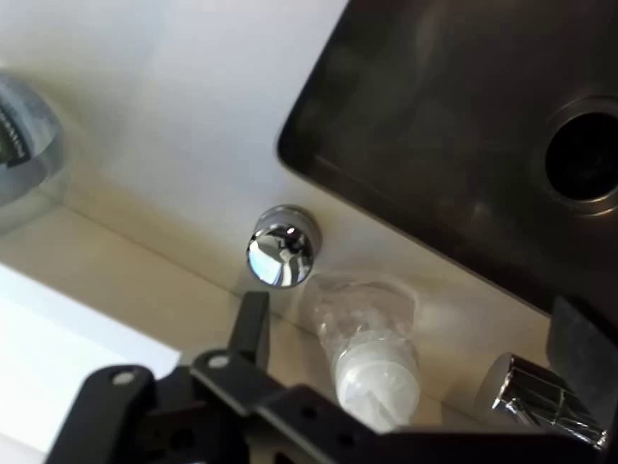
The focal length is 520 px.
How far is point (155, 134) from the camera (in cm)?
34.3
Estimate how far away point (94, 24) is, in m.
0.32
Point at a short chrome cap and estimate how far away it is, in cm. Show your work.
Pixel: (281, 250)
Edges: (252, 234), (315, 258)
Size in pixels = √((315 - 252)² + (258 - 234)²) = 67 px
True size ≈ 4.0 cm
Depth = focal length × true size / size in pixels = 520 × 4.0 / 67 = 31.0 cm
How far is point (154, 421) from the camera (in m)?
0.11
